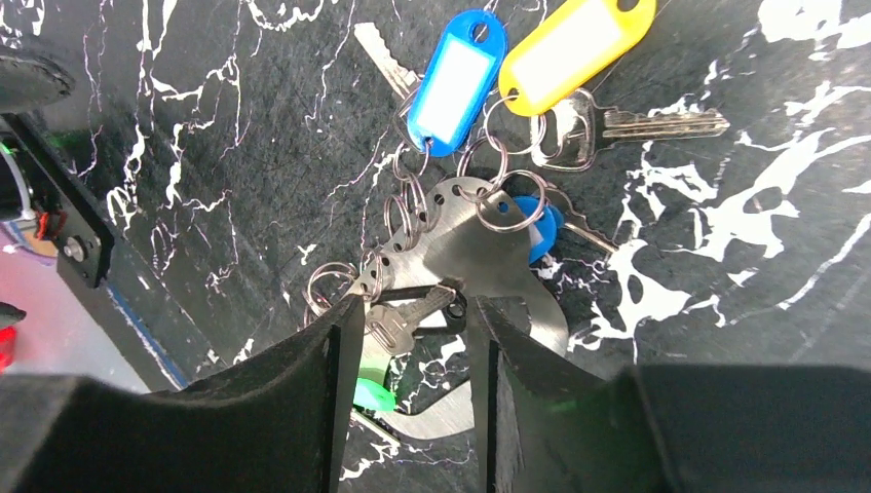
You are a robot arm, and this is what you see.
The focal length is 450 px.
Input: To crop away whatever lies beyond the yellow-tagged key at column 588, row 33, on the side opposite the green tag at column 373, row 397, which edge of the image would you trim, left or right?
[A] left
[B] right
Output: B
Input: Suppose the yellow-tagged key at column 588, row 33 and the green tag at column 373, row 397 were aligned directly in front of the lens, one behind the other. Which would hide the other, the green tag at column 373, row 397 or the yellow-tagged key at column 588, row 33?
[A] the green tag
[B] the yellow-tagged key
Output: B
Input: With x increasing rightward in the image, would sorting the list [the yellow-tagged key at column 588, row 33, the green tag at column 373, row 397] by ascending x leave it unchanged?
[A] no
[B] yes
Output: A
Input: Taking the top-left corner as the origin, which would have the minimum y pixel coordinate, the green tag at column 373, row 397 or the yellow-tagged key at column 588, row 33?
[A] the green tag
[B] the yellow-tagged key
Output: B
